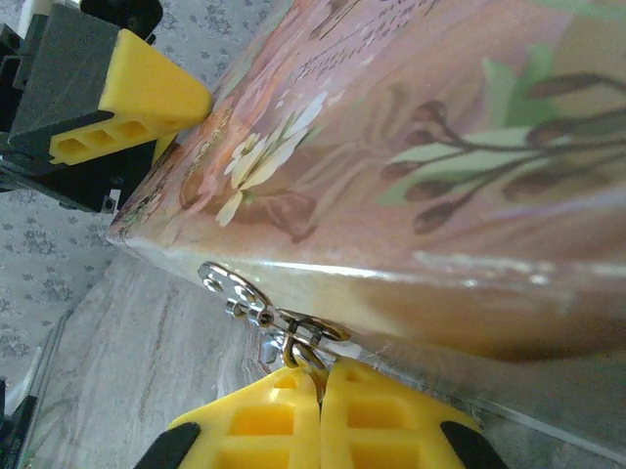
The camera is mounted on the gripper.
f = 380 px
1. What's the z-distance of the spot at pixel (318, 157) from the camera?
Approx. 2.5 inches
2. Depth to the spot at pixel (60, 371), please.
Approx. 17.5 inches
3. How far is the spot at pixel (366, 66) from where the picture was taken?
Approx. 2.8 inches
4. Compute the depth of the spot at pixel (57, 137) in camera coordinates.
Approx. 5.5 inches
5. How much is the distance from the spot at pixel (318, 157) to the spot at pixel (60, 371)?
Approx. 20.3 inches
